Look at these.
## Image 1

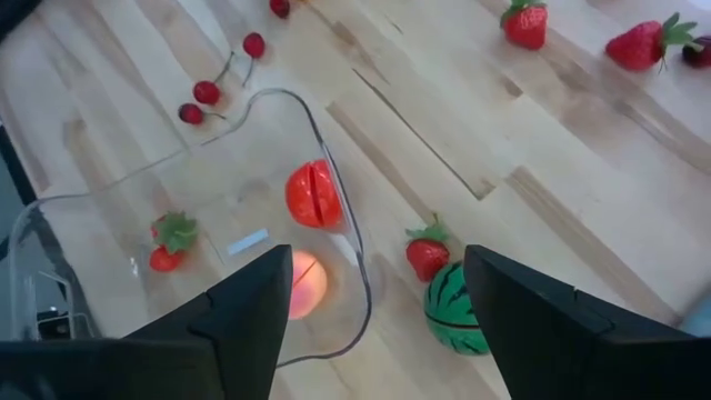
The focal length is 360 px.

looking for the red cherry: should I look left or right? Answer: Left
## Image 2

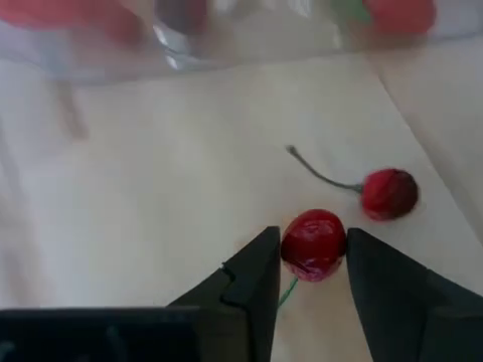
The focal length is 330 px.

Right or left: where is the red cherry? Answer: Right
